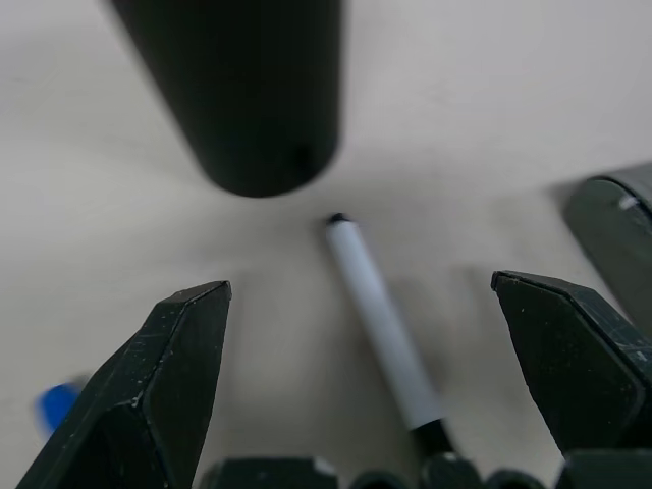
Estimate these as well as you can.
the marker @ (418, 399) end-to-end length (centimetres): 7
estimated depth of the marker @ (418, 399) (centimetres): 10
